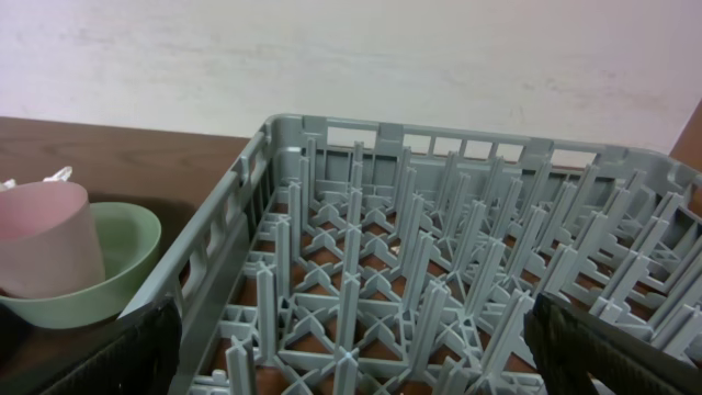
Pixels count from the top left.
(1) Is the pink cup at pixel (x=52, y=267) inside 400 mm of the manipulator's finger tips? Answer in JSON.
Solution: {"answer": true}
